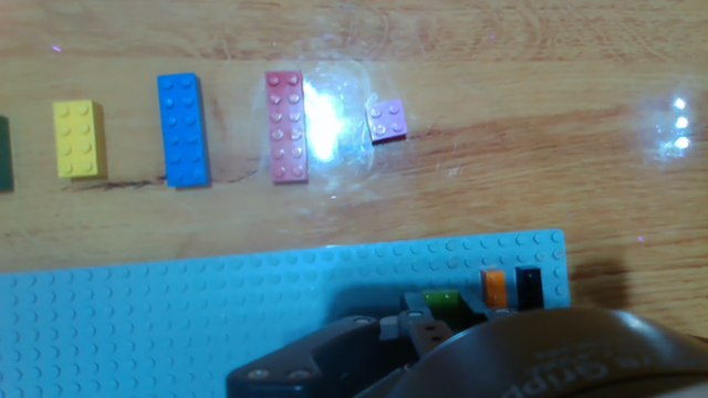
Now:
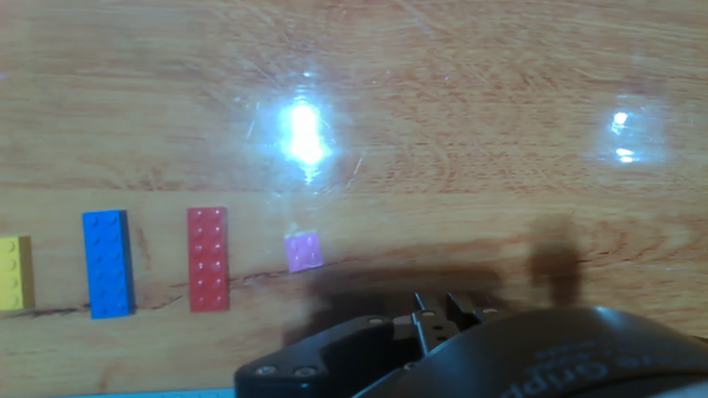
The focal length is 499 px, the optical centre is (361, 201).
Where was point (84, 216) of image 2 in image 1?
[159, 79]
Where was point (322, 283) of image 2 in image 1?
[405, 157]
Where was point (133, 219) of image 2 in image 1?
[207, 89]
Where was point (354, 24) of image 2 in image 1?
out of view
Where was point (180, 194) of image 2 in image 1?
[255, 62]
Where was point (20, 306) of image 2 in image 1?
[94, 172]
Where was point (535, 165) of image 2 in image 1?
[635, 30]
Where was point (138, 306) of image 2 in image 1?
[214, 180]
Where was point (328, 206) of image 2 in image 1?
[409, 75]
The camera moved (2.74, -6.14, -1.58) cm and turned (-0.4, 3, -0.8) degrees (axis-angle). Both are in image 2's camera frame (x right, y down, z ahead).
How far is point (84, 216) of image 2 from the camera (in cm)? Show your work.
Match in image 1: (159, 79)
Lens distortion: small
With the camera's turn undone = (159, 79) rotated by (0.4, -3, 0.8) degrees = (129, 69)
Disparity in y = 69 - 216 = -147 px
Pixels from centre = 69 - 201 = -132 px
Depth = (focal length * move down - pixels from centre * move ahead) / disparity = (499 * (-6.14) - (-132) * (-1.58)) / (-147) = (-3063.86 - 208.56) / (-147) = -3272.42 / (-147) = 22.3 cm
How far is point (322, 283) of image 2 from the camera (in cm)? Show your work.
Match in image 1: (405, 157)
Lens distortion: small
With the camera's turn undone = (405, 157) rotated by (0.4, -3, 0.8) degrees = (379, 154)
Disparity in y = 154 - 283 = -129 px
Pixels from centre = 154 - 201 = -47 px
Depth = (focal length * move down - pixels from centre * move ahead) / disparity = (499 * (-6.14) - (-47) * (-1.58)) / (-129) = (-3063.86 - 74.26) / (-129) = -3138.12 / (-129) = 24.3 cm
